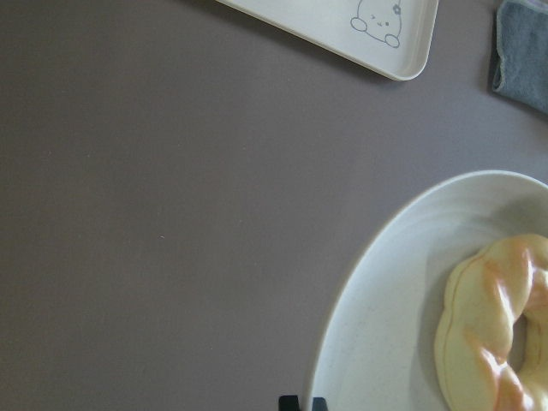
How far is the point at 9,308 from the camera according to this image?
27.9cm

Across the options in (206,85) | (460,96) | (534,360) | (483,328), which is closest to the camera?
(483,328)

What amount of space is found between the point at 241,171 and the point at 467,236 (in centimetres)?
19.8

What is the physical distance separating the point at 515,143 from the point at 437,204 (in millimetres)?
370

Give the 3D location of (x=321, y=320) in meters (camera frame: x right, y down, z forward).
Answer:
(0.044, 0.107, 0.376)

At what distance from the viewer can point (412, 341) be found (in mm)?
184

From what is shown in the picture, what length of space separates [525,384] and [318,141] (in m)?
0.247

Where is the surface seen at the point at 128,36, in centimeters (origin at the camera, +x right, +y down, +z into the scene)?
(-11.2, -13.3, 30.7)

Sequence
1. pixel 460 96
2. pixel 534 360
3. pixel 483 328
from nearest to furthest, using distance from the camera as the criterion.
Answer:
pixel 483 328, pixel 534 360, pixel 460 96

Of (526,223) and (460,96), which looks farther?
(460,96)

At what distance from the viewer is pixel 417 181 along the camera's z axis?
0.420 metres

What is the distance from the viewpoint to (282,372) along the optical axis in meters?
0.361

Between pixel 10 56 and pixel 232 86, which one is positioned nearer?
pixel 10 56

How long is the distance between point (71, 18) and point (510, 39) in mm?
460

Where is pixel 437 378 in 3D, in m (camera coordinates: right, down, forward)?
(0.076, 0.080, 0.187)

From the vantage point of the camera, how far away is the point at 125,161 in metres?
0.308

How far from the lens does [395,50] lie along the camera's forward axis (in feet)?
1.325

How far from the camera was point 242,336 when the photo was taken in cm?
34.6

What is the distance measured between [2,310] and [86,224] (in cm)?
8.0

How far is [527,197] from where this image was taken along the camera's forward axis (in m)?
0.200

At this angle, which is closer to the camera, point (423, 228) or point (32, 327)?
point (423, 228)

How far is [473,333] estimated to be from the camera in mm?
177

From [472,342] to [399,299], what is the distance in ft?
0.117
